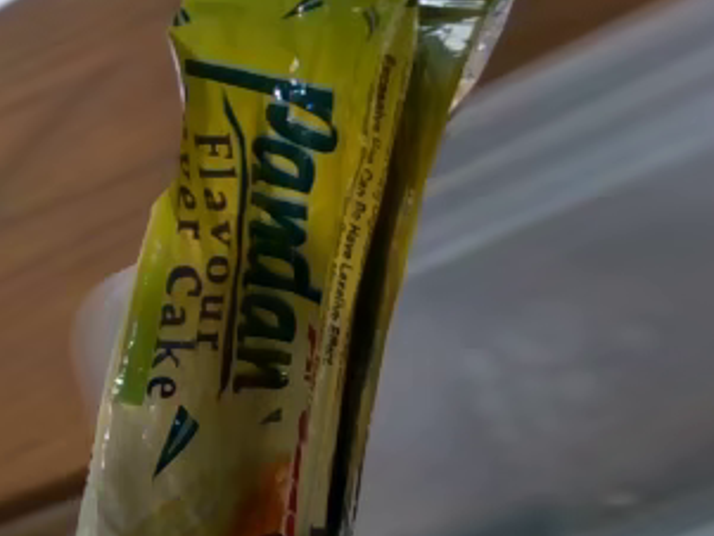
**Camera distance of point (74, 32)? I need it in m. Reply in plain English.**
Looking through the camera, point (74, 32) is about 0.377 m away.

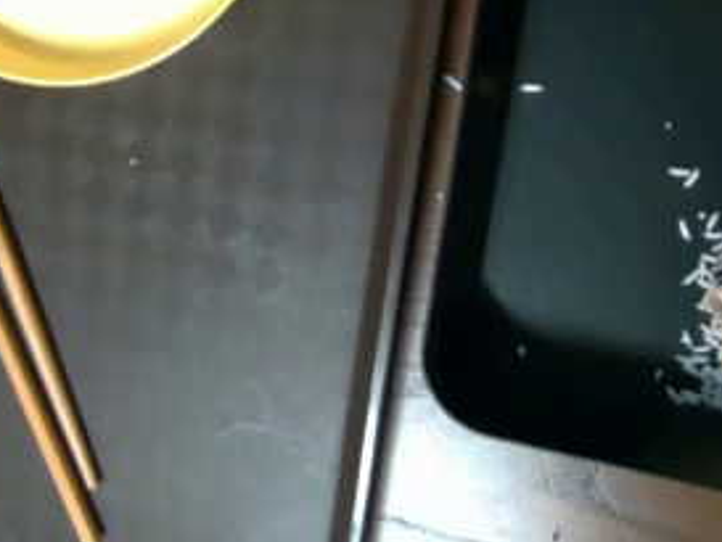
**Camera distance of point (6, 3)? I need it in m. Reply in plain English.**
Looking through the camera, point (6, 3) is about 0.315 m away.

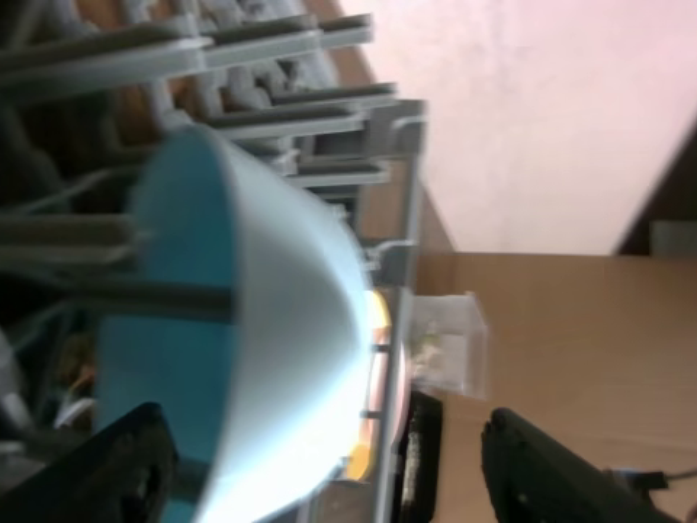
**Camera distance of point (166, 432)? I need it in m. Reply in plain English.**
Looking through the camera, point (166, 432) is about 0.094 m away.

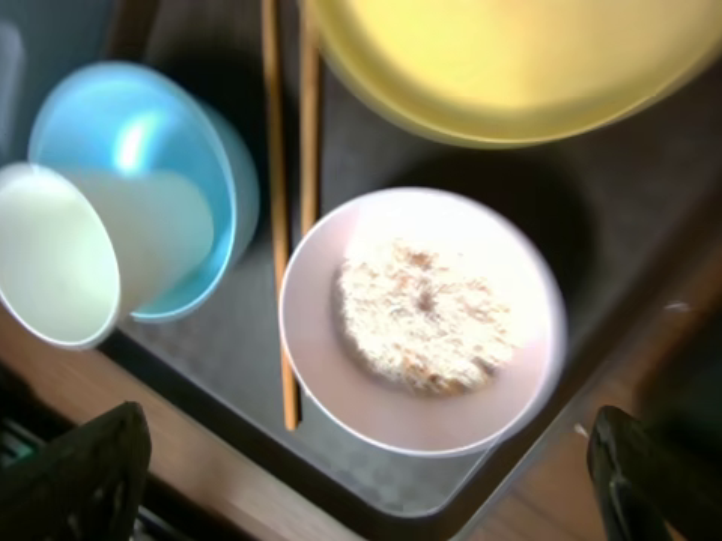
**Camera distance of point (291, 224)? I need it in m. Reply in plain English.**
Looking through the camera, point (291, 224) is about 0.262 m away.

